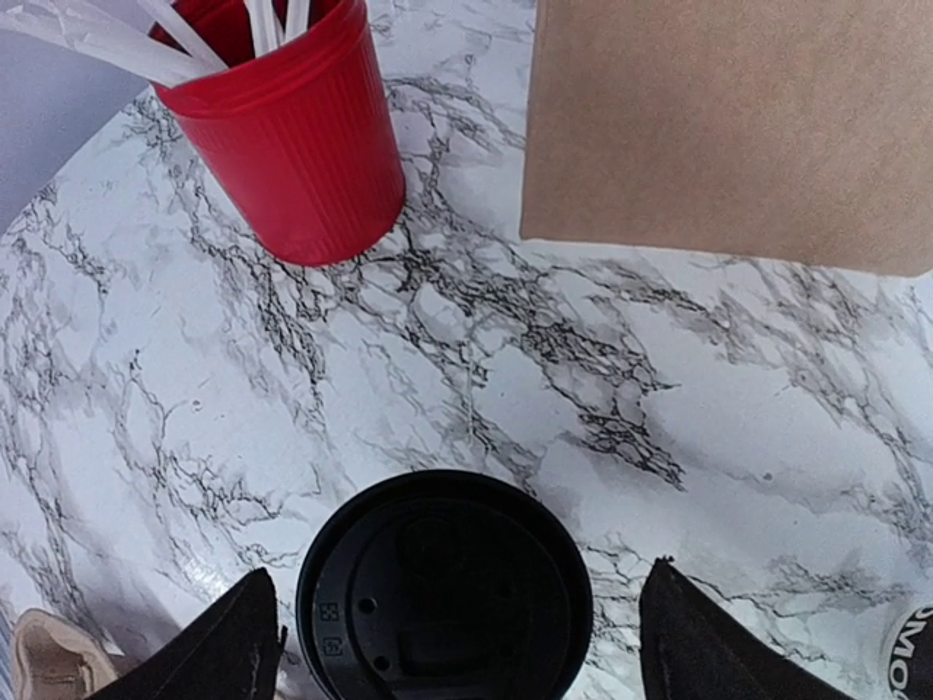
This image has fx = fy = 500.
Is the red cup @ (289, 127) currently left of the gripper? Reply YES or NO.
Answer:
YES
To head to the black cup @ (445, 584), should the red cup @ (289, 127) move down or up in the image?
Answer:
Down
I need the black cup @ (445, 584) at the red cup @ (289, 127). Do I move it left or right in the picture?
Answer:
Left
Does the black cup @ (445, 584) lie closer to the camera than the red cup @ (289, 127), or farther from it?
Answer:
Closer
